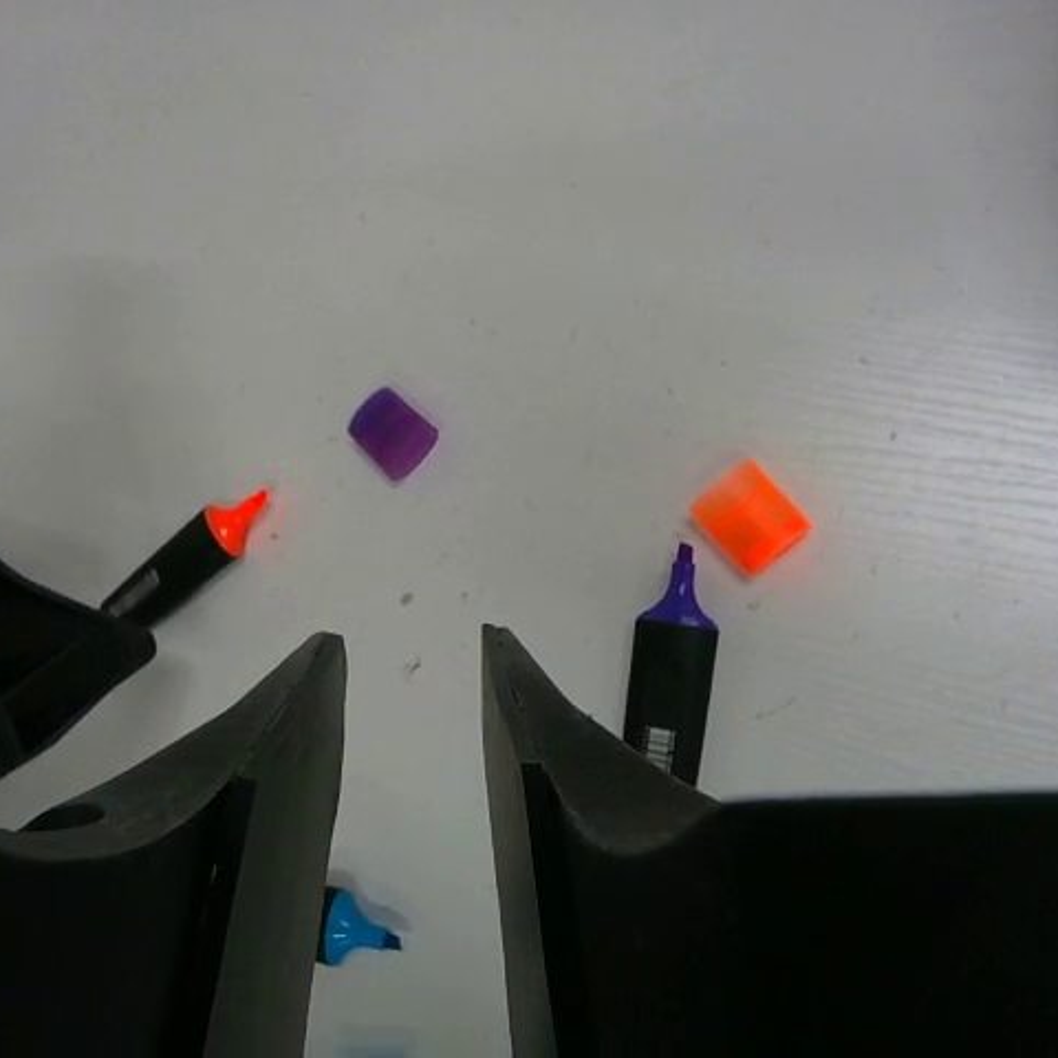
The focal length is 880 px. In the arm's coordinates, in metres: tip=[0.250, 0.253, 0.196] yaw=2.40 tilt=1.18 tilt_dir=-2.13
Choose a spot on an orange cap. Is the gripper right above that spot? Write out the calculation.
Orange cap: pixel (743, 512)
Going straight down, the gripper lands at: (628, 704)
Offset right in the picture ≈ 0.044 m
Offset up in the picture ≈ 0.060 m
Picture right, in the arm's axes = (cos(yaw), sin(yaw)) = (cos(2.40), sin(2.40)) = (-0.737, 0.675)
Picture up, in the arm's axes = (-sin(yaw), cos(yaw)) = (-0.675, -0.737)
Move = offset right × picture right + offset up × picture up = 0.044 × (-0.737, 0.675) + 0.060 × (-0.675, -0.737) = (-0.073, -0.015) m
Goal = tip + move = (0.250, 0.253) + (-0.073, -0.015) = (0.177, 0.238) m
Length of the move = √((-0.073)² + (-0.015)²) = 0.075 m
Lined up (within 0.02 m)? 0.075 ≥ 0.02, so no
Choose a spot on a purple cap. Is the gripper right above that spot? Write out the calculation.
Purple cap: pixel (391, 430)
Going straight down, the gripper lands at: (628, 704)
Offset right in the picture ≈ -0.084 m
Offset up in the picture ≈ 0.110 m
Picture right, in the arm's axes = (cos(yaw), sin(yaw)) = (cos(2.40), sin(2.40)) = (-0.737, 0.675)
Picture up, in the arm's axes = (-sin(yaw), cos(yaw)) = (-0.675, -0.737)
Move = offset right × picture right + offset up × picture up = -0.084 × (-0.737, 0.675) + 0.110 × (-0.675, -0.737) = (-0.012, -0.138) m
Goal = tip + move = (0.250, 0.253) + (-0.012, -0.138) = (0.238, 0.115) m
Length of the move = √((-0.012)² + (-0.138)²) = 0.139 m
Lined up (within 0.02 m)? 0.139 ≥ 0.02, so no
